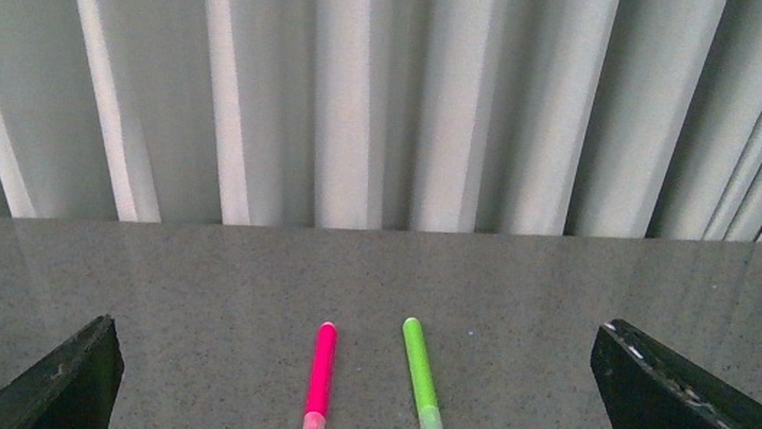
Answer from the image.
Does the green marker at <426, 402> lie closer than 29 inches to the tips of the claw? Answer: yes
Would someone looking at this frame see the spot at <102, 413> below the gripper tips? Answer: Yes.
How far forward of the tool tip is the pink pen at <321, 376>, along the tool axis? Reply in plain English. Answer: Ignoring sideways offset, the pink pen at <321, 376> is ahead of the fingertips along the gripper's pointing direction by 23.9 centimetres.
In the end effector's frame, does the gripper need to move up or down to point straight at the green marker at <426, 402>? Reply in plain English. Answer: For pointing at the green marker at <426, 402>, the required vertical shift in the gripper's own frame is down.
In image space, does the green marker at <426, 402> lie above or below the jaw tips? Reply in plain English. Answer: In the photo, the green marker at <426, 402> is below the jaw tips.
